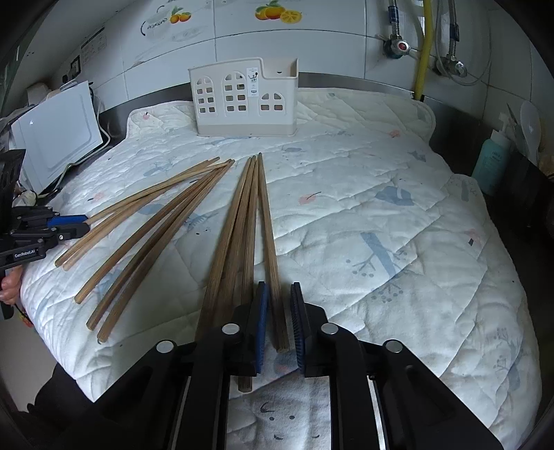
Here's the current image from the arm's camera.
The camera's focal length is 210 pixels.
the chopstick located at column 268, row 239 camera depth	15.5 centimetres
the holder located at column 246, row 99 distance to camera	29.7 centimetres
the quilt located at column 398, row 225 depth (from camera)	16.6 centimetres
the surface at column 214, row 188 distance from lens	21.5 centimetres
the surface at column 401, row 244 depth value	15.0 centimetres
